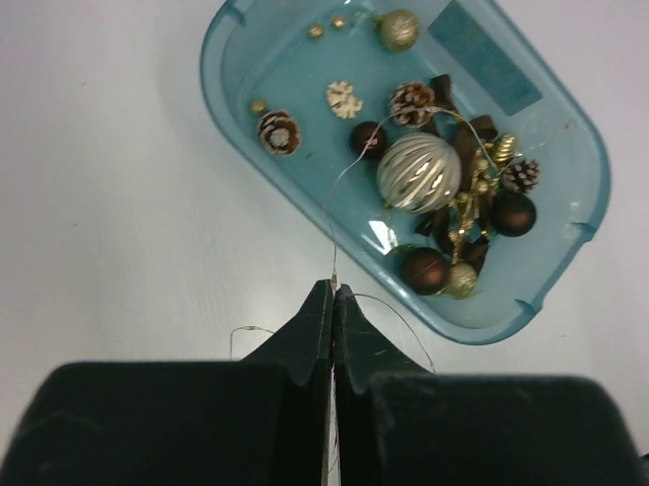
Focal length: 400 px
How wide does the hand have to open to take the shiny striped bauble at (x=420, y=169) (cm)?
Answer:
7.4
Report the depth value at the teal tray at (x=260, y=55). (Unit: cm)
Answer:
35.3
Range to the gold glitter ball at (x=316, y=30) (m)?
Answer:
0.379
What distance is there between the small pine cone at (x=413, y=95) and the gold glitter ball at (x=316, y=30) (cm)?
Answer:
11.2
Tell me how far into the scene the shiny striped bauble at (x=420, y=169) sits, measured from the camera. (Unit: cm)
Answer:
34.1
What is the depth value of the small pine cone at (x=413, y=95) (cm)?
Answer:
37.4
